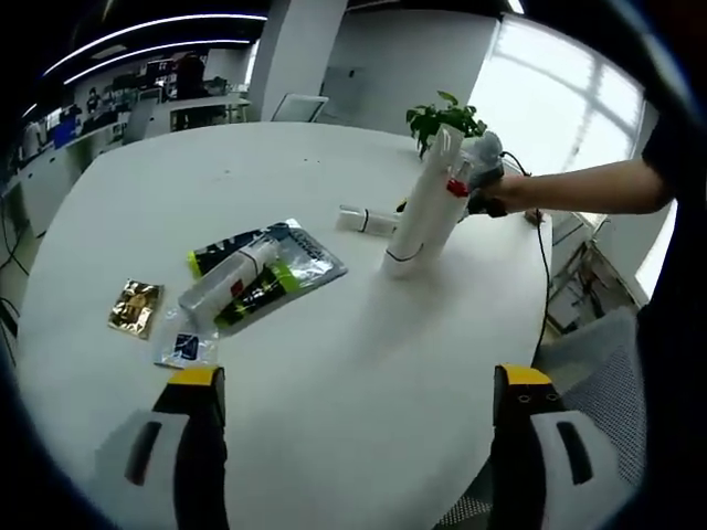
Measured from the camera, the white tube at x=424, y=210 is 8.9 in away.
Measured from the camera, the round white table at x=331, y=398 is 6.5 in away.
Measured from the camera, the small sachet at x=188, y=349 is 5.9 in away.
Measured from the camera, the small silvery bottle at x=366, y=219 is 13.3 in away.
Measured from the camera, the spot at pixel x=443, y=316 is 10.4 in away.
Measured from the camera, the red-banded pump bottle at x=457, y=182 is 9.4 in away.
